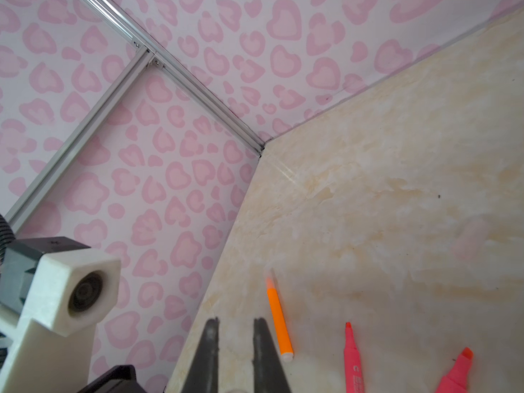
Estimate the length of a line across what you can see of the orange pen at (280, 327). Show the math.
Real span ≈ 12.5 cm
Opposite edges: (266, 275), (289, 361)
Apparent span = √((289 - 266)² + (361 - 275)²) = 89 px
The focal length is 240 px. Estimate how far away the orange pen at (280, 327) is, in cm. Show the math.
Depth = focal length · real span / apparent span = 240 · 12.5 / 89 = 33.7 cm
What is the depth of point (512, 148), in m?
0.233
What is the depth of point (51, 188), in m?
0.476
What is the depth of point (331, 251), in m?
0.339
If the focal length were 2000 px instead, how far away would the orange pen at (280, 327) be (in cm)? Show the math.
Depth = focal length · real span / apparent span = 2000 · 12.5 / 89 = 280.9 cm
